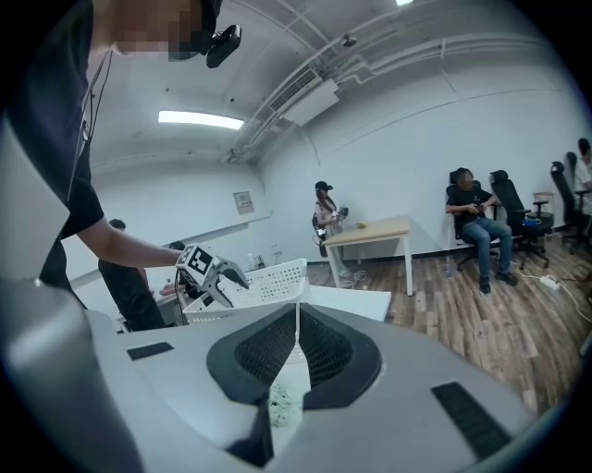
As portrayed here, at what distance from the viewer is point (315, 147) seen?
2441 millimetres

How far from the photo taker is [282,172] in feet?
10.257

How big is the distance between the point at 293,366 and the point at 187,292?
1.833m

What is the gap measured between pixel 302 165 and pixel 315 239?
1614mm

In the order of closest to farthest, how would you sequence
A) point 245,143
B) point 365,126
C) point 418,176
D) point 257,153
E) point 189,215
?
point 418,176 < point 365,126 < point 189,215 < point 245,143 < point 257,153

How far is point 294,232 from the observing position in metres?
3.374

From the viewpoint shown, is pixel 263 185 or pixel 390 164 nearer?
pixel 390 164

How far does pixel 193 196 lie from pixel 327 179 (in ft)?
8.839

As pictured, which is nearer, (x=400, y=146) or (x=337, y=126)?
(x=400, y=146)

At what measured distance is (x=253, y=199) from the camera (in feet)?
11.348

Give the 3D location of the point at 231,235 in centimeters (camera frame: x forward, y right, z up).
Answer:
(300.3, -147.0, 4.2)

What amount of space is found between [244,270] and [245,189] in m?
1.971

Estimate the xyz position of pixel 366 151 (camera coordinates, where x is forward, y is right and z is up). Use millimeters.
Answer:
(1915, 1120, 1366)

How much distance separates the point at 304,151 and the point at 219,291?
2993 millimetres

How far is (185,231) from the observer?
2269 millimetres

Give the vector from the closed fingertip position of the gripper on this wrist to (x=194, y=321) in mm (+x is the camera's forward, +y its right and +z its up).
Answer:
(193, -272, -180)

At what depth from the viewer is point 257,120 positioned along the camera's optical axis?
7.091ft

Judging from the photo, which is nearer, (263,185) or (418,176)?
(418,176)

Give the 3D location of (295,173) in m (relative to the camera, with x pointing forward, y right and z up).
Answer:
(2.912, -0.029, 1.398)

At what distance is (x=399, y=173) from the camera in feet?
5.632

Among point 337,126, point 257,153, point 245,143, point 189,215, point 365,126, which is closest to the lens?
point 365,126

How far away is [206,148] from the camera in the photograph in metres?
2.235

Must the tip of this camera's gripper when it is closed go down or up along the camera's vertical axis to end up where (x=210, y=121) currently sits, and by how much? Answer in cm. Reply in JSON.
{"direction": "up", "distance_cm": 164.7}

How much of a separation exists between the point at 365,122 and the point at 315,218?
1.802 m

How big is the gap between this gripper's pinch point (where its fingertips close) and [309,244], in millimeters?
3098

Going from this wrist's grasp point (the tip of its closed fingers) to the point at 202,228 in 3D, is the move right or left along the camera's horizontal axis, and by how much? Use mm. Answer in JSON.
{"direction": "left", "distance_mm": 1890}

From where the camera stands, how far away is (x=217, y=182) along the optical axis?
2821 mm
